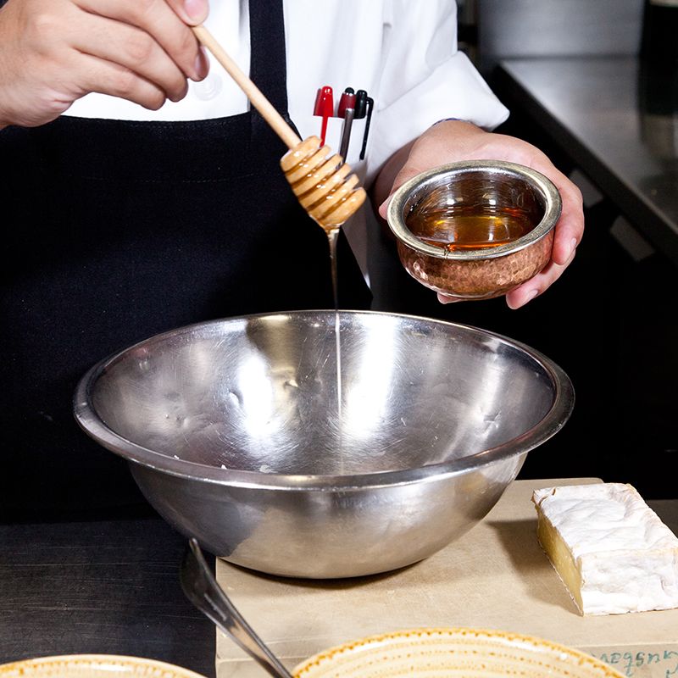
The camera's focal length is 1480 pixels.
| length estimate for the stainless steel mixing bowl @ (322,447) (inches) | 11.7 |
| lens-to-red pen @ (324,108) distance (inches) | 44.3 |
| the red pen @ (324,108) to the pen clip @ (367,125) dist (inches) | 1.8 |
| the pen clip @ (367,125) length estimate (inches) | 1.9 |
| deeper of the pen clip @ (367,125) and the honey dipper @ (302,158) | pen clip |
